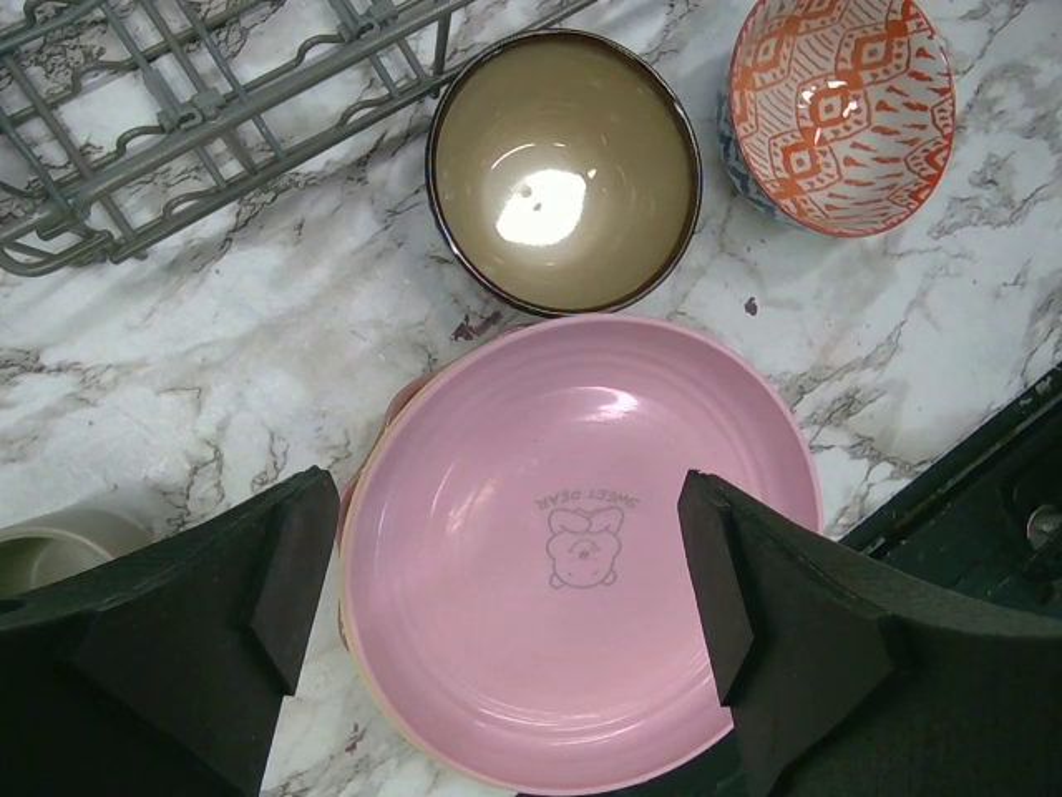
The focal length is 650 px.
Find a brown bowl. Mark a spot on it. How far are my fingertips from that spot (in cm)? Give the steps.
Where the fingertips would meet: at (507, 489), depth ≈ 14.9 cm
Brown bowl: at (566, 158), depth ≈ 30.2 cm
Ahead = object depth − fingertip depth = 30.2 − 14.9 = 15.3 cm
Right of the fingertips ≈ 2.1 cm
Down from the fingertips ≈ -13.4 cm
Total distance = √(ahead² + right² + down²) = √(15.3² + 2.1² + (-13.4)²) = 20.4 cm
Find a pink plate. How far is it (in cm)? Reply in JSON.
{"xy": [521, 621], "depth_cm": 27.6}
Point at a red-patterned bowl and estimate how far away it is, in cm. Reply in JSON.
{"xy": [842, 87], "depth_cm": 32.8}
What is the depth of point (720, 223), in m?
0.336
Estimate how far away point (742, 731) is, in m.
0.109
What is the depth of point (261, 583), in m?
0.109
